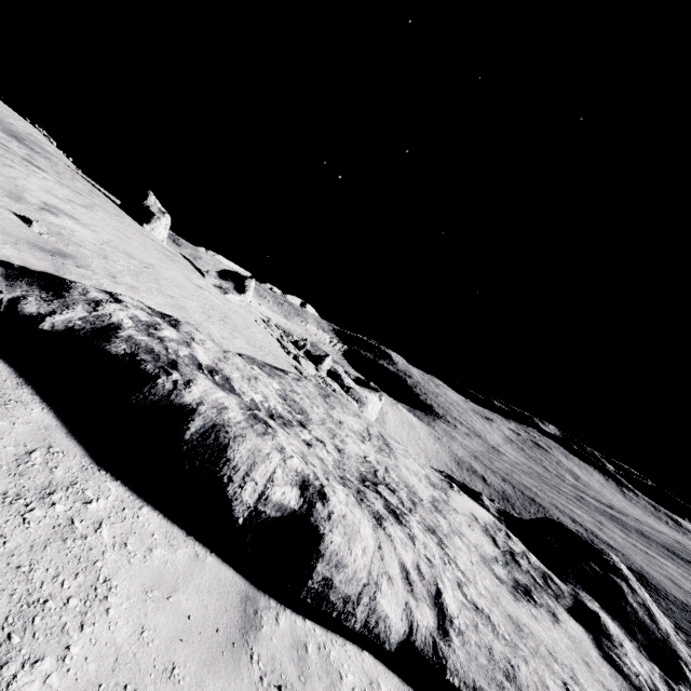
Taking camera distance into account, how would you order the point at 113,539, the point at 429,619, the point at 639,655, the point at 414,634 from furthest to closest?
the point at 639,655 > the point at 429,619 > the point at 414,634 > the point at 113,539

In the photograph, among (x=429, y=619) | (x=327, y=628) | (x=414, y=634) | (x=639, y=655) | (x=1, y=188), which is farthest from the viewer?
(x=639, y=655)

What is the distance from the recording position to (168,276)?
1407cm

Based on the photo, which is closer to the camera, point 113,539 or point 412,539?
point 113,539

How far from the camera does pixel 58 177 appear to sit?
14.4 m

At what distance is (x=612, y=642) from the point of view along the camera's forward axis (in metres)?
9.32

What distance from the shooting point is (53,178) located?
13414 millimetres

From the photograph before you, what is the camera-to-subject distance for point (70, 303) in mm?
5098

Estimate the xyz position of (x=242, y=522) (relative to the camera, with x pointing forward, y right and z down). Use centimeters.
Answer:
(423, -126, 216)

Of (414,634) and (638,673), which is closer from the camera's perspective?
(414,634)

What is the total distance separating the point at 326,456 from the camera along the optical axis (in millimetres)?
7551

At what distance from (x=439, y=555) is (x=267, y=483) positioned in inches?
185

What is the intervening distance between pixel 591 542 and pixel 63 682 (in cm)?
1839

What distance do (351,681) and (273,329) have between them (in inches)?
1217

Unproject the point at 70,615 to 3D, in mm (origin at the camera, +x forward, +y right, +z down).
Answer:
(2590, -2060, 2027)

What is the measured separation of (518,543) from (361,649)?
32.1ft

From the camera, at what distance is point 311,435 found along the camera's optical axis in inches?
322

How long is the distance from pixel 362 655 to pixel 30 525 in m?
4.03

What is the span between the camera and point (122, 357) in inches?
187

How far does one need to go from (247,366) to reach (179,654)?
670 centimetres

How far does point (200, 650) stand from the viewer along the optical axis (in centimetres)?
304

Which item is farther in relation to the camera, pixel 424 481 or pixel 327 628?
pixel 424 481

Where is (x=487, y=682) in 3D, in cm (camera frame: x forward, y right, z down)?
(504, 207, 492)
